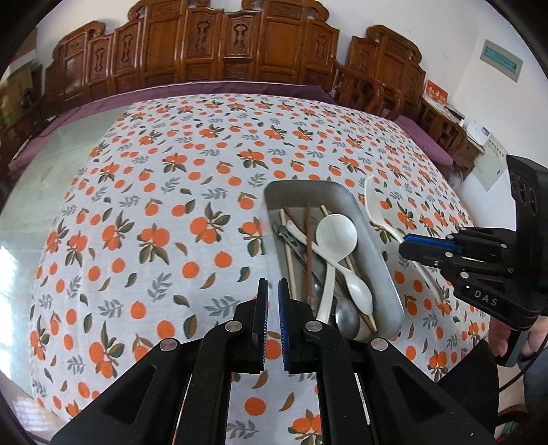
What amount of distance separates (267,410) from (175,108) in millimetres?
656

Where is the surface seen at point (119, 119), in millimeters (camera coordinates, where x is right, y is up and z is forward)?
(-436, 322, 411)

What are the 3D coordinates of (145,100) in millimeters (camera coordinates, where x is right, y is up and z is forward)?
(-628, 651, 737)

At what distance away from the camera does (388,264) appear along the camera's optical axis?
0.278m

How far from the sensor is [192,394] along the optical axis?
0.040 m

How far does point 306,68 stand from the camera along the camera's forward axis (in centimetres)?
97.8

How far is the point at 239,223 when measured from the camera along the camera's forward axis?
276mm

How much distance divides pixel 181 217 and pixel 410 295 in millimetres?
346

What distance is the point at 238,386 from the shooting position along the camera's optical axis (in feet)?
0.543

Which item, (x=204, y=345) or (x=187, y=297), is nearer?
(x=204, y=345)

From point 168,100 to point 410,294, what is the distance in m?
0.760

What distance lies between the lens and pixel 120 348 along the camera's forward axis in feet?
0.519

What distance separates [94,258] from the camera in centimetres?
20.6

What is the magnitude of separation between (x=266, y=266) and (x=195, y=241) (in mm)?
93

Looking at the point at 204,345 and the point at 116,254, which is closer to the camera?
the point at 204,345

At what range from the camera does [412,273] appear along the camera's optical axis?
27.5 cm
